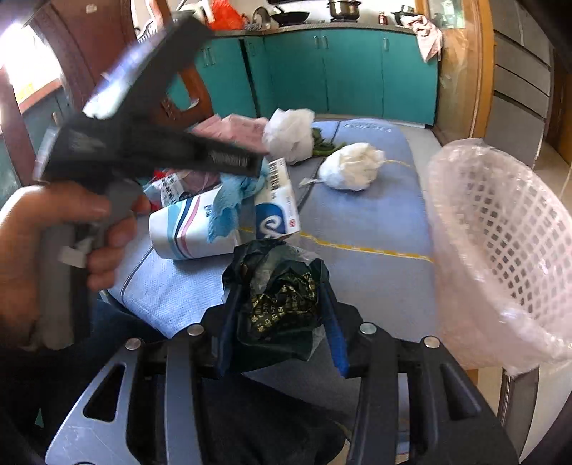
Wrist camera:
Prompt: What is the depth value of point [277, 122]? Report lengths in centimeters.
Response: ~26.8 cm

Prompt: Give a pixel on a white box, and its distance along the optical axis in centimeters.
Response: [277, 200], 19.9 cm

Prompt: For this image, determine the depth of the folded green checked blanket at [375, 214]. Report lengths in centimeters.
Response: This photo doesn't show any folded green checked blanket.

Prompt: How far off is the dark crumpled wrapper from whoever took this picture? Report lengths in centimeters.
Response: ~10.8 cm

